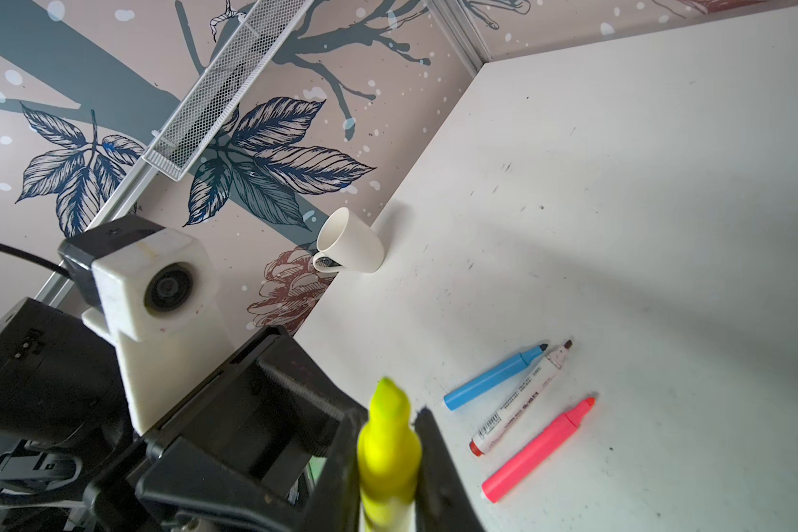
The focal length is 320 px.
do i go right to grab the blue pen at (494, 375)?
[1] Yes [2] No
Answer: 1
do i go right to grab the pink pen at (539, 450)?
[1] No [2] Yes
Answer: 2
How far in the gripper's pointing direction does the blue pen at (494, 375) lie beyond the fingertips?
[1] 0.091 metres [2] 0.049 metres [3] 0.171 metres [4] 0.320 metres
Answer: 3
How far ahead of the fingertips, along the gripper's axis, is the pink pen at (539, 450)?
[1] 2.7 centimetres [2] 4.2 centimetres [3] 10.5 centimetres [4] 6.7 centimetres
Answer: 3
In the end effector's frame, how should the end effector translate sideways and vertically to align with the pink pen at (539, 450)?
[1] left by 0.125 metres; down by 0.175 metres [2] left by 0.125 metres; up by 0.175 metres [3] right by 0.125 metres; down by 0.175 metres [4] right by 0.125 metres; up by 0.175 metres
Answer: 3
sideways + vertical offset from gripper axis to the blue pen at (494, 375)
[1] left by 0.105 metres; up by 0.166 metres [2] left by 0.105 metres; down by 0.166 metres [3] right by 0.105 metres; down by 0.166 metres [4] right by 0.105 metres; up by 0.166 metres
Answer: 3
